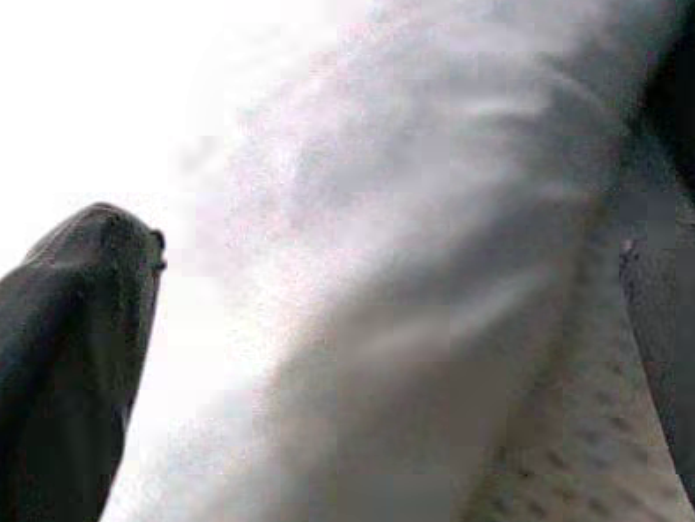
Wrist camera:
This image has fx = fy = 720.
Who's closer to the camera, pixel [528, 223] or pixel [244, 320]? -> Pixel [244, 320]
Who's closer to the camera, pixel [588, 59] or pixel [64, 134]? -> Pixel [64, 134]
Who's closer to the camera, pixel [463, 297] or pixel [115, 450]? -> Pixel [115, 450]
